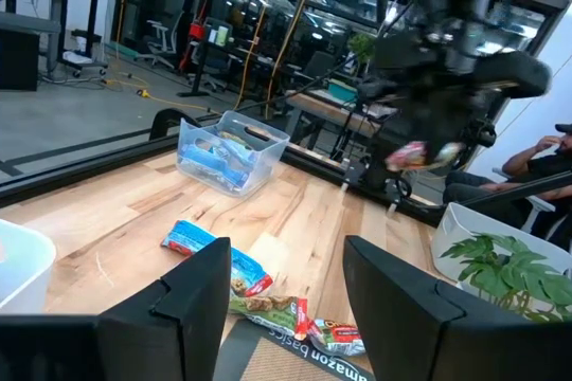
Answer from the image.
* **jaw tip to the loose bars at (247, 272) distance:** 242 millimeters
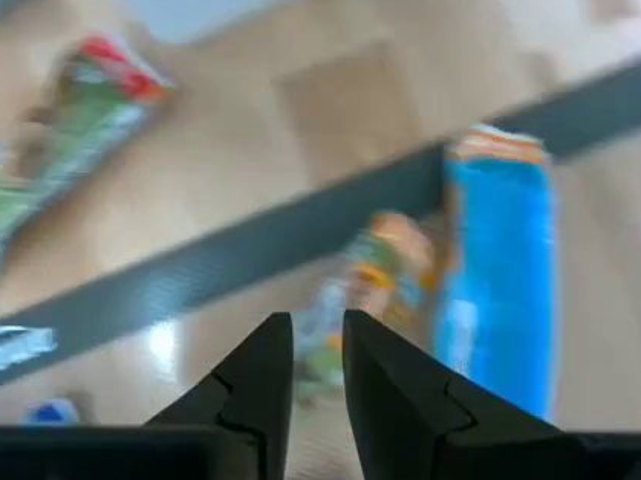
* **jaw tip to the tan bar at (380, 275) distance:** 54 millimeters
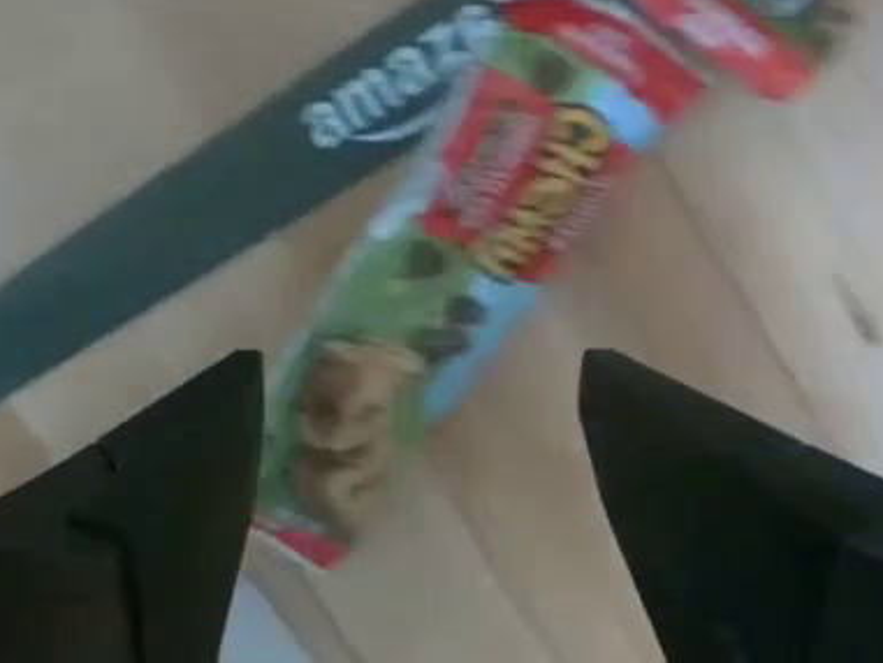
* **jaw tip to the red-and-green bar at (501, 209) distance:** 38 millimeters
